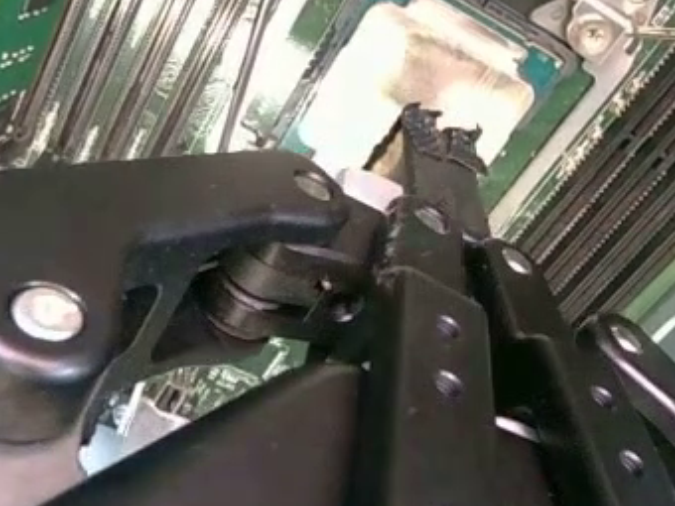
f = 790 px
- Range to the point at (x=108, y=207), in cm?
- It's roughly 8.7 centimetres from the lens.
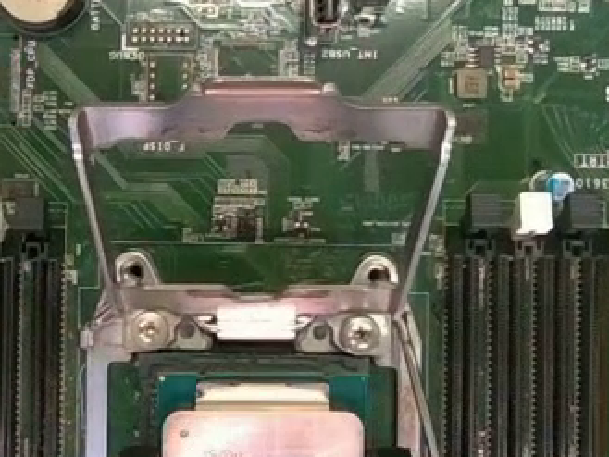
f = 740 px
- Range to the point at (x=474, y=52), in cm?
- It's roughly 17.3 centimetres from the lens.
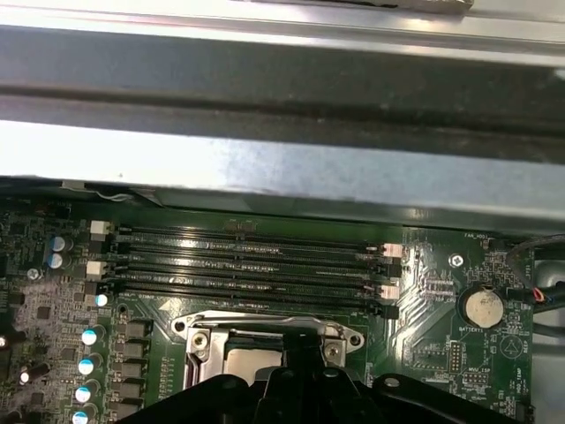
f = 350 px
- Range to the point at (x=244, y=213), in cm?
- It's roughly 19.1 centimetres from the lens.
